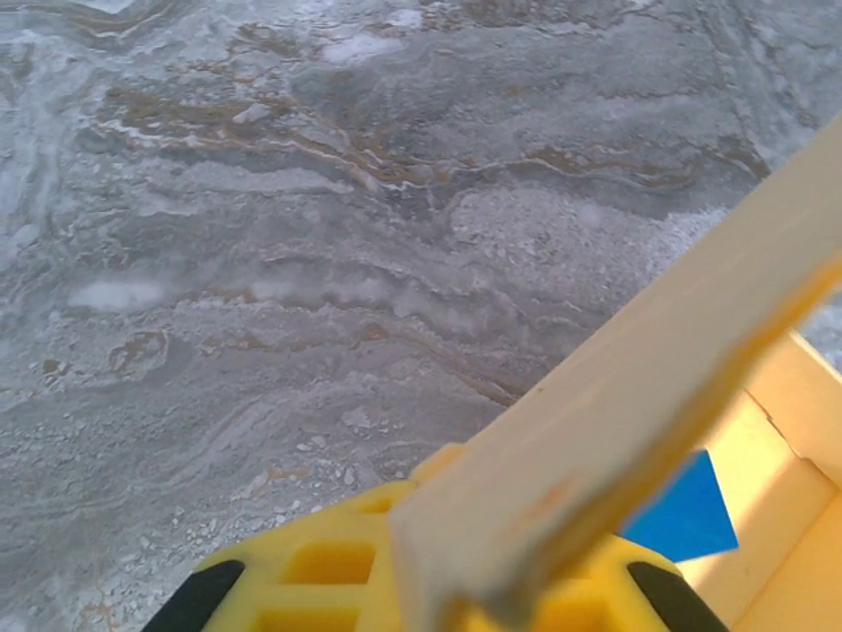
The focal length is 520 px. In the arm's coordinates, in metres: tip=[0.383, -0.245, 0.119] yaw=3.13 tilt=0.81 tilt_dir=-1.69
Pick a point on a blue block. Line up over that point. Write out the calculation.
Blue block: pixel (678, 514)
Where the gripper would land: (402, 511)
Offset right in the picture ≈ 0.087 m
Offset up in the picture ≈ 0.000 m
Picture right, in the arm's axes = (cos(yaw), sin(yaw)) = (cos(3.13), sin(3.13)) = (-1.000, 0.012)
Picture up, in the arm's axes = (-sin(yaw), cos(yaw)) = (-0.012, -1.000)
Move = offset right × picture right + offset up × picture up = 0.087 × (-1.000, 0.012) + 0.000 × (-0.012, -1.000) = (-0.087, 0.001) m
Target = tip + move = (0.383, -0.245) + (-0.087, 0.001) = (0.296, -0.244) m
Distance to move = √((-0.087)² + 0.001²) = 0.087 m
Already lined up (within 0.02 m)? 0.087 ≥ 0.02, so no
